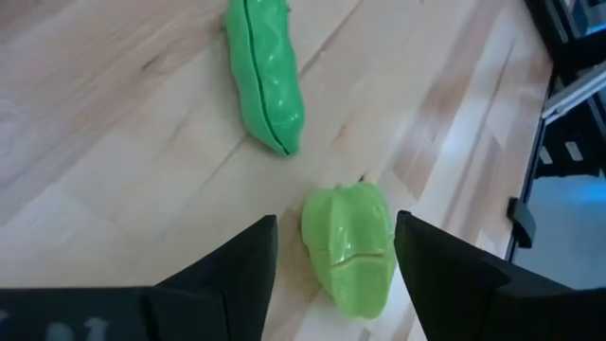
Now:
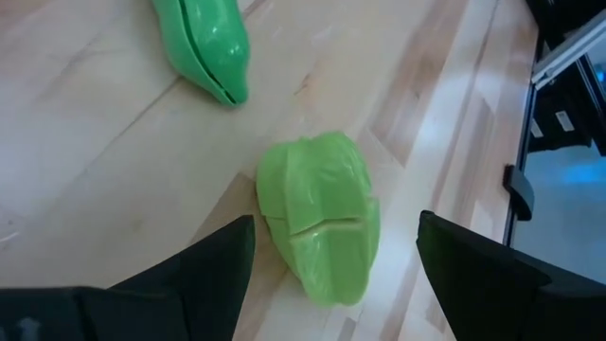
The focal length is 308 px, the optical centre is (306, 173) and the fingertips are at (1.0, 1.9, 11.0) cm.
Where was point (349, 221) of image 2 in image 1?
[375, 256]
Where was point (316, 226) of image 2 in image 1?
[350, 259]
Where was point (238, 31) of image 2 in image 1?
[297, 102]
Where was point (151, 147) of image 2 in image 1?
[228, 189]
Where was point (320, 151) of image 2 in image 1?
[356, 200]
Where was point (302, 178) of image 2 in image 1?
[342, 222]
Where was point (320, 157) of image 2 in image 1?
[355, 206]
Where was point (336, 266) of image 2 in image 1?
[362, 289]
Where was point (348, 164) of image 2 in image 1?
[377, 212]
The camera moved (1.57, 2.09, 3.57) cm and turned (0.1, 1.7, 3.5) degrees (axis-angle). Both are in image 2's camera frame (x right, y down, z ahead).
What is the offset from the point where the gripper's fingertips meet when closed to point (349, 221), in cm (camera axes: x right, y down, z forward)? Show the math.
Same point in image 1: (375, 256)
Lens distortion: small
Without the rotation = (375, 256) rotated by (-0.1, -1.7, -3.5) degrees = (370, 252)
Shift in y = 252 - 221 = 31 px
Pixels from centre = 252 - 173 = 79 px
Depth = (focal length · move down - pixels from centre · move ahead) / shift = (308 · 2.09 - 79 · 3.57) / 31 = (643.72 - 282.03) / 31 = 361.69 / 31 = 11.7 cm
Right of the camera = (x - centre x) · depth / focal length = (349 - 306) · 11.7 / 308 = 1.6 cm
Down from the camera = (y - centre y) · depth / focal length = (221 - 173) · 11.7 / 308 = 1.8 cm
Offset = (right, down, depth) - fingertips = (1.6, 1.8, 11.7) - (1.0, 1.9, 11.0) = (0.6, -0.1, 0.7) cm
Between the fingers? maybe
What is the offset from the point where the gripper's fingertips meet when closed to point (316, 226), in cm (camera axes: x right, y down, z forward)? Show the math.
Same point in image 1: (350, 259)
Lens distortion: small
Without the rotation = (350, 259) rotated by (-0.1, -1.7, -3.5) degrees = (346, 257)
Shift in y = 257 - 226 = 31 px
Pixels from centre = 257 - 173 = 84 px
Depth = (focal length · move down - pixels from centre · move ahead) / shift = (308 · 2.09 - 84 · 3.57) / 31 = (643.72 - 299.88) / 31 = 343.84 / 31 = 11.1 cm
Right of the camera = (x - centre x) · depth / focal length = (316 - 306) · 11.1 / 308 = 0.4 cm
Down from the camera = (y - centre y) · depth / focal length = (226 - 173) · 11.1 / 308 = 1.9 cm
Offset = (right, down, depth) - fingertips = (0.4, 1.9, 11.1) - (1.0, 1.9, 11.0) = (-0.6, 0.0, 0.1) cm
Between the fingers? yes
